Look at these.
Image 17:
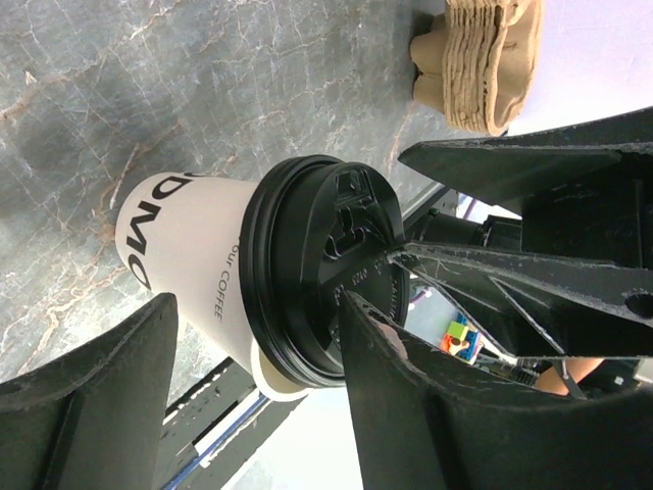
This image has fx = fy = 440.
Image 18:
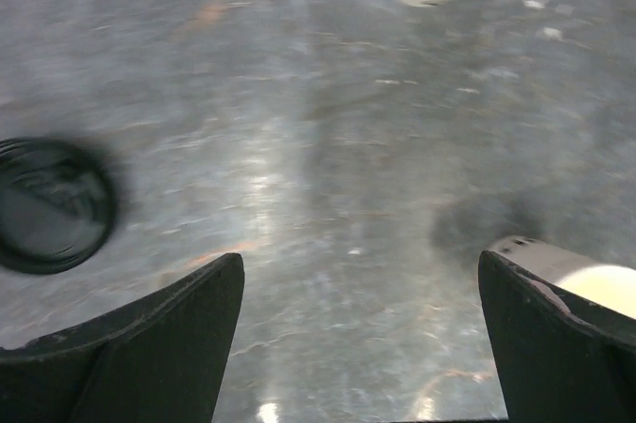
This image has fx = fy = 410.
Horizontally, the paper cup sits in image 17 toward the left.
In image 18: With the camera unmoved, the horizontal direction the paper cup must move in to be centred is left.
